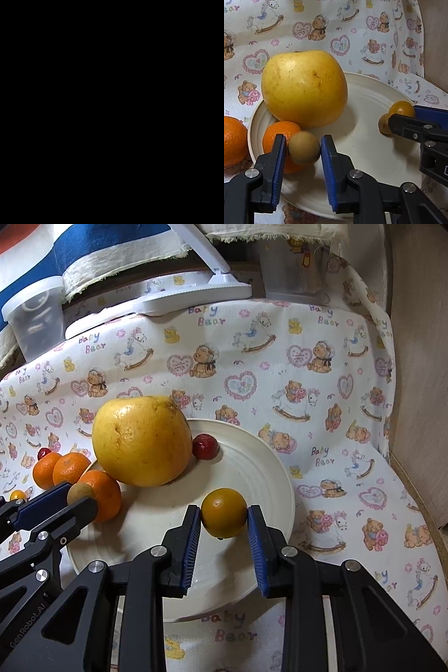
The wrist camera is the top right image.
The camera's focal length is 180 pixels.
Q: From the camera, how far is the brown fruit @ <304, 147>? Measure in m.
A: approx. 0.116 m
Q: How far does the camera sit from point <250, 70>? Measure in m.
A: approx. 0.207 m
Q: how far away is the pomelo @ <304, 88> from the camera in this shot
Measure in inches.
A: approx. 5.7 in
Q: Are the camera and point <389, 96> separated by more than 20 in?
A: no
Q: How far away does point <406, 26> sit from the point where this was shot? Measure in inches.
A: approx. 13.3 in
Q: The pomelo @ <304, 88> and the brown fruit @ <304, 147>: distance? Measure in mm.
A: approx. 51 mm
